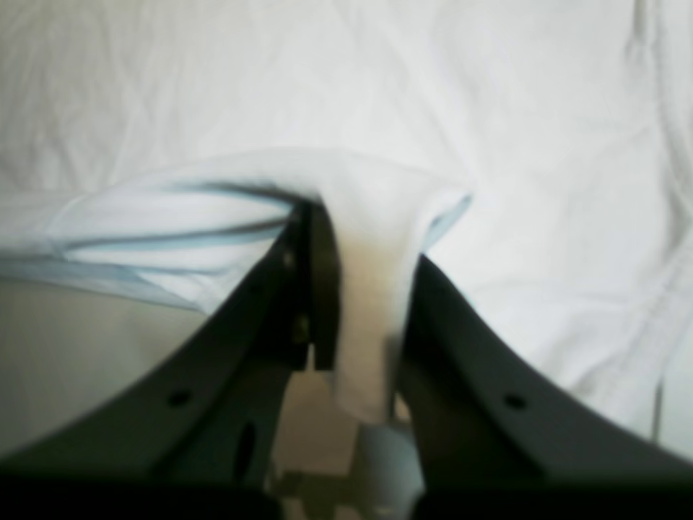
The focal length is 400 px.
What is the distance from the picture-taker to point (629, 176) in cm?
15.7

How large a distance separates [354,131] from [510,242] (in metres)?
0.10

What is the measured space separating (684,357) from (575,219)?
6.5 centimetres

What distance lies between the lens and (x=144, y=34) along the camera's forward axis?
0.880 feet

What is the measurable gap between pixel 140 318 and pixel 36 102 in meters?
0.21

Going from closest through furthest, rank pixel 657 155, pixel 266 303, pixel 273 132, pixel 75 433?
pixel 75 433, pixel 266 303, pixel 657 155, pixel 273 132

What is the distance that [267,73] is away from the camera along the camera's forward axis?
22.8 cm

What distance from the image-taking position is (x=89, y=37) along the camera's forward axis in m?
0.29

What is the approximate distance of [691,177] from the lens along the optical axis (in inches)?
5.87

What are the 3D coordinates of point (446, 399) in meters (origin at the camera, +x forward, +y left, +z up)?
(0.069, -0.017, -0.024)

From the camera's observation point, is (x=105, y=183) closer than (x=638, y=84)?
No

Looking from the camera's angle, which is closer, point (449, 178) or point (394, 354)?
point (394, 354)

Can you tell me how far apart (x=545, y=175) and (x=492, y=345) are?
12.6cm

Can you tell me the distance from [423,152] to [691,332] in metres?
0.13

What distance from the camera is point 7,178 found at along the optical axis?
30.9 centimetres

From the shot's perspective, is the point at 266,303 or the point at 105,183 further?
the point at 105,183

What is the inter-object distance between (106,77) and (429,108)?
0.24m

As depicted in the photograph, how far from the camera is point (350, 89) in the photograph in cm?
20.7

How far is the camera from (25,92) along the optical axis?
316 millimetres

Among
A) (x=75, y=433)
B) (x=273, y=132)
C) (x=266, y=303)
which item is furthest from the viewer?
(x=273, y=132)

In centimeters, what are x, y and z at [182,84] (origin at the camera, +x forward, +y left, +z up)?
(25.2, 10.5, 11.2)

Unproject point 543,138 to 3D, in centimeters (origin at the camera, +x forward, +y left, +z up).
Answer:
(17.0, -8.4, 5.2)

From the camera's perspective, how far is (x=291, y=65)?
0.22 metres
